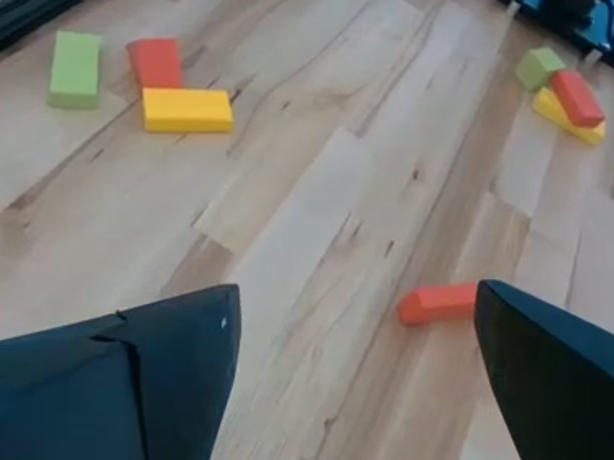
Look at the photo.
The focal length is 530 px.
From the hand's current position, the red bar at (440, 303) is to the right.
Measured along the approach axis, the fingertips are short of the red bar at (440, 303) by 0.202 m.
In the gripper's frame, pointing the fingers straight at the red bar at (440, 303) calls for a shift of 0.072 m right and 0.112 m down.
